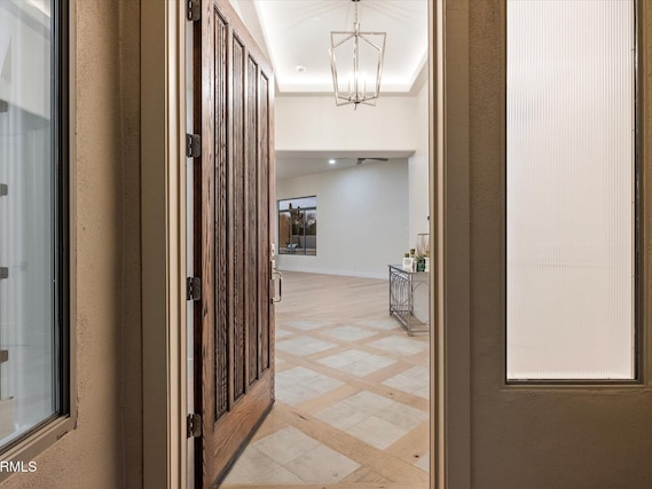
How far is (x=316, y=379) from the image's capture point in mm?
3242

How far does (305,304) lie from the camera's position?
22.6 ft

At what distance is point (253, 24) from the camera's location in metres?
3.59

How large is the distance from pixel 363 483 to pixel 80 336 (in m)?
1.53

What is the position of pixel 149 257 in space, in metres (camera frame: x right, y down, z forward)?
(-0.73, 0.05, 1.46)

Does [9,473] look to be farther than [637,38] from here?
No

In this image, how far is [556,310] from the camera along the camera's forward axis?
5.16 feet

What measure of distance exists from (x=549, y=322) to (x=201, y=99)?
1898 millimetres

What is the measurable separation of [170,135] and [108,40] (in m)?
0.42

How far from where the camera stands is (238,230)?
7.11 feet

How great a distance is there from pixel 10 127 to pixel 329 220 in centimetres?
1055

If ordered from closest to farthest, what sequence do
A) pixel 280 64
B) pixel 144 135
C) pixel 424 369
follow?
pixel 144 135 < pixel 424 369 < pixel 280 64

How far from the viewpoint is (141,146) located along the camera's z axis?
1460 millimetres

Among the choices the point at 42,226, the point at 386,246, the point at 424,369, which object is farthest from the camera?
the point at 386,246

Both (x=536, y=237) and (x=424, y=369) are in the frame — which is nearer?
(x=536, y=237)

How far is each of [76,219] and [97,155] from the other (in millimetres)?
271

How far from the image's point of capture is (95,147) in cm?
131

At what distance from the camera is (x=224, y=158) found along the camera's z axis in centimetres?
197

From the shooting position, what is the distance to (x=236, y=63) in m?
2.18

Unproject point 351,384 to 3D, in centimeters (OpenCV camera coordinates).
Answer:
(22, 123, 313)

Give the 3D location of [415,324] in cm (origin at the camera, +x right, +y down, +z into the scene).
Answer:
(129, 116, 517)

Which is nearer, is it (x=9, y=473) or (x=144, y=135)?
(x=9, y=473)

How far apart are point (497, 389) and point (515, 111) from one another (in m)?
1.19
